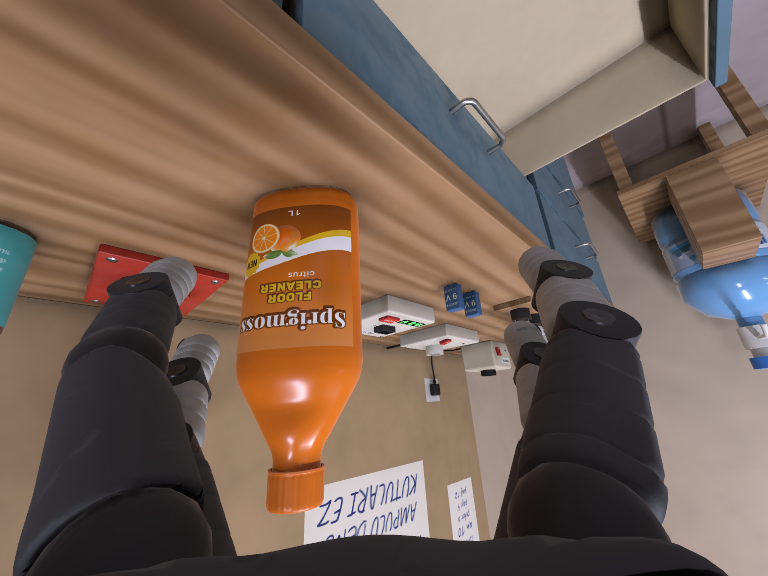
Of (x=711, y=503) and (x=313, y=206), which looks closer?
(x=313, y=206)

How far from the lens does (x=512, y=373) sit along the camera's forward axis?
5.421 feet

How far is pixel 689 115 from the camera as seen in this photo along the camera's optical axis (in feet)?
4.247

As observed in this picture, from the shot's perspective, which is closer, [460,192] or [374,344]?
[460,192]

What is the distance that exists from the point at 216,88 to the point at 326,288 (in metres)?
0.147

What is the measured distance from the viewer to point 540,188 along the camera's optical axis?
2.198 feet

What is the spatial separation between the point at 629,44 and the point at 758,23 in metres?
0.991

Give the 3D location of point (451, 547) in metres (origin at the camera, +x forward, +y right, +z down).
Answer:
(0.034, 0.008, 0.029)

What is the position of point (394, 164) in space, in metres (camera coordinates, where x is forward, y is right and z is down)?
(0.261, 0.009, -0.105)

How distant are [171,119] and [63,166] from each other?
0.114 metres

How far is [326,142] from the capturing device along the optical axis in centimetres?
23.5

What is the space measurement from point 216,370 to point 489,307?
0.588 meters

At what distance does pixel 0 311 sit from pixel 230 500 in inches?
19.06

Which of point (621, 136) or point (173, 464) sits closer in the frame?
point (173, 464)

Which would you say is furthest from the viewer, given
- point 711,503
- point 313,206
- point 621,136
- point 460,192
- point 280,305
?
point 621,136

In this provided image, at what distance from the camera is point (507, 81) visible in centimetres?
57.6

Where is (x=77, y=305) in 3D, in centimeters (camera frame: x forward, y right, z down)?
(51.1, -50.9, 2.9)

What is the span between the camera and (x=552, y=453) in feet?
0.151

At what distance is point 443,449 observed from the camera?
105.3 centimetres

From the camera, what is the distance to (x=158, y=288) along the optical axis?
96mm

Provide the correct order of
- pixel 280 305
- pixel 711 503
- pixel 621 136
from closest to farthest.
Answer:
pixel 280 305, pixel 711 503, pixel 621 136

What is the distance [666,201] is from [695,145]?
0.557m

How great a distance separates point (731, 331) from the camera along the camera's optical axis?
1.197 meters
